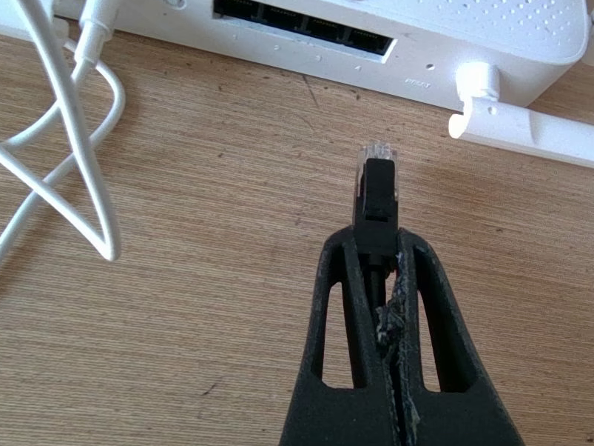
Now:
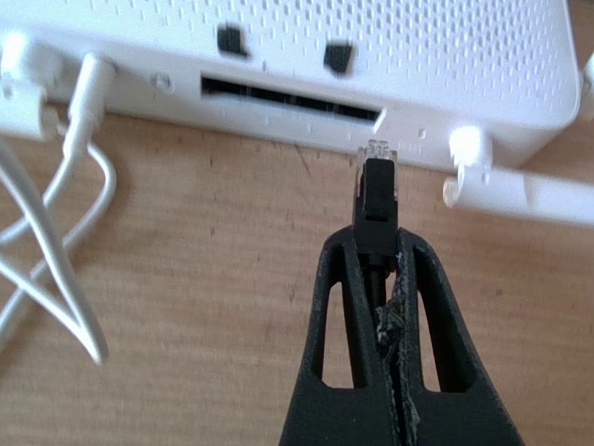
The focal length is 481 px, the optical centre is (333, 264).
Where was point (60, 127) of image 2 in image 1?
[68, 41]
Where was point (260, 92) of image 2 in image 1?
[271, 11]
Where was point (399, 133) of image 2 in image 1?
[408, 69]
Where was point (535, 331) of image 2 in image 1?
[534, 268]
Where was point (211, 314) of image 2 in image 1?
[218, 233]
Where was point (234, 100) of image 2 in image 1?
[245, 22]
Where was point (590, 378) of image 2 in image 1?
[585, 315]
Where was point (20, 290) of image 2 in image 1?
[29, 198]
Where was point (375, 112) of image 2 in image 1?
[385, 39]
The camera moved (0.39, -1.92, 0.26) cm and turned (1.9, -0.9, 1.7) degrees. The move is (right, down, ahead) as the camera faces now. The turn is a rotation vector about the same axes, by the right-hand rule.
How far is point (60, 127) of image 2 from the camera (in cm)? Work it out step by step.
Same point in image 1: (68, 41)
Lens distortion: small
Corrected for the turn = (68, 41) rotated by (-1.9, 0.9, -1.7) degrees = (75, 69)
Disparity in y = 69 - 127 = -58 px
Pixels from centre = 69 - 264 = -195 px
Depth = (focal length × move down - pixels from centre × move ahead) / disparity = (481 × (-1.92) - (-195) × 0.26) / (-58) = (-923.52 - (-50.7)) / (-58) = -872.82 / (-58) = 15.0 cm
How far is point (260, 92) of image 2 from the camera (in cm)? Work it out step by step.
Same point in image 1: (271, 11)
Lens distortion: small
Corrected for the turn = (271, 11) rotated by (-1.9, 0.9, -1.7) degrees = (273, 33)
Disparity in y = 33 - 92 = -59 px
Pixels from centre = 33 - 264 = -231 px
Depth = (focal length × move down - pixels from centre × move ahead) / disparity = (481 × (-1.92) - (-231) × 0.26) / (-59) = (-923.52 - (-60.06)) / (-59) = -863.46 / (-59) = 14.6 cm
